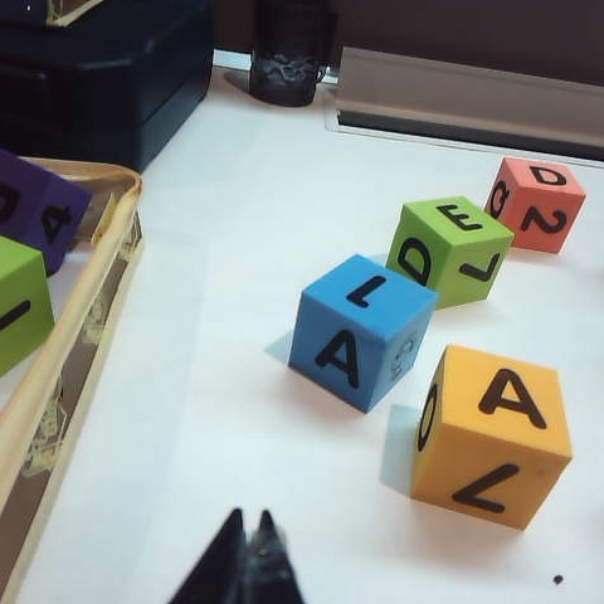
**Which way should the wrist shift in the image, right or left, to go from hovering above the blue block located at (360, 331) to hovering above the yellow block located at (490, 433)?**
right

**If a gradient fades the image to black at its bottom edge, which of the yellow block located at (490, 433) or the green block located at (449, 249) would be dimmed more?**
the yellow block

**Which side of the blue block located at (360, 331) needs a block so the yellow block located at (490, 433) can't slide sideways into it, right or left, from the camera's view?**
right

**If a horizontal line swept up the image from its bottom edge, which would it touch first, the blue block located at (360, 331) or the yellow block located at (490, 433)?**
the yellow block

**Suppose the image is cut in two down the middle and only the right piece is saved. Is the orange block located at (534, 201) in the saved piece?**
yes

